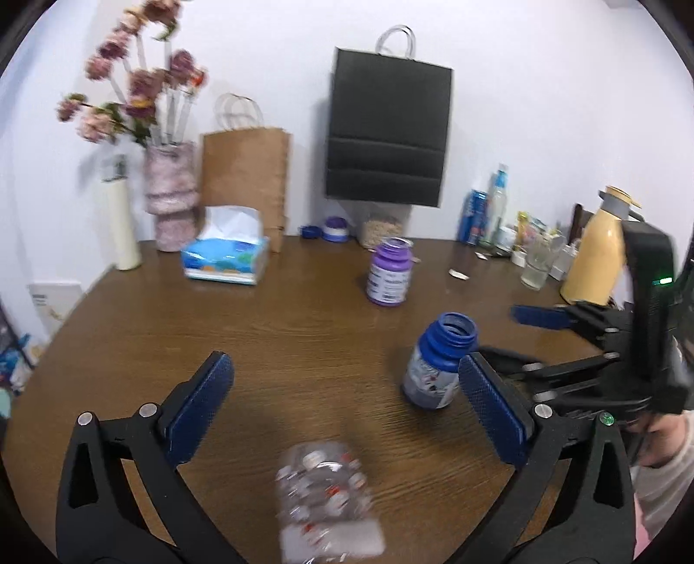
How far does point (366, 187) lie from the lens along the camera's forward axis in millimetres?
520

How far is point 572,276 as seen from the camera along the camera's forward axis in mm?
478

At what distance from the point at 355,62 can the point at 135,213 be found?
0.627m

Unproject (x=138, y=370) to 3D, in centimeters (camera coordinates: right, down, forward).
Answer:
(-25.0, 11.4, 23.6)

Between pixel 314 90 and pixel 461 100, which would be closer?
pixel 314 90

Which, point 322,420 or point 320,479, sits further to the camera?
point 322,420

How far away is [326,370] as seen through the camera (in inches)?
11.58

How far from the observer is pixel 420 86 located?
425 mm

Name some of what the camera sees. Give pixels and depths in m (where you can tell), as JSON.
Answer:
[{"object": "yellow jug", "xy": [597, 256]}, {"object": "cup", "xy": [330, 503], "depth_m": 0.115}, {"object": "brown wooden table", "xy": [282, 339], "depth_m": 0.332}]

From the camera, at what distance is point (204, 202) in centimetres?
52.6

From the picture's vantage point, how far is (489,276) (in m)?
0.572

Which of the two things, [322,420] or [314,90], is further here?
[314,90]

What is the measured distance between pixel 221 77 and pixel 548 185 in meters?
1.089

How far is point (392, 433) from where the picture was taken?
0.740 ft

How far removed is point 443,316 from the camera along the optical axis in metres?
0.241

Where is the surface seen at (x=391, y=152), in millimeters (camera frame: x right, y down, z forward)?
(92, -247, 490)

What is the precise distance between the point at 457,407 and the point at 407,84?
21.84 inches

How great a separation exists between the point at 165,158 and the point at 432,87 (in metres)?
0.556
